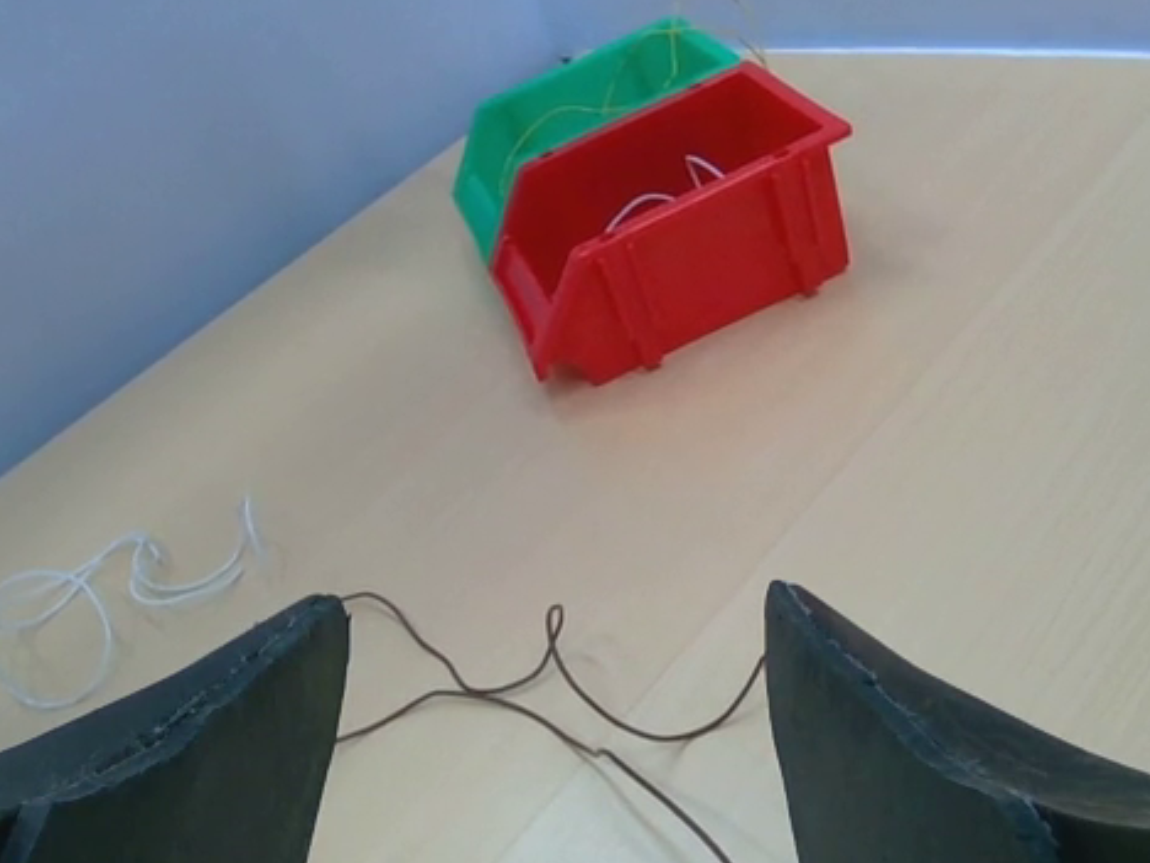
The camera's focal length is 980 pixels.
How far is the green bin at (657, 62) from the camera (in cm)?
60.4
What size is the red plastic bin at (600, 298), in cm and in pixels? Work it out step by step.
Physical size ≈ 18.3 cm
Edge pixels: (506, 302), (828, 155)
Apparent size = √((828 - 506)² + (302 - 155)²) = 354 px
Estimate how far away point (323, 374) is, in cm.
59.7
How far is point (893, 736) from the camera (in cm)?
8.9
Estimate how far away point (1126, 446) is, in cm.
35.7
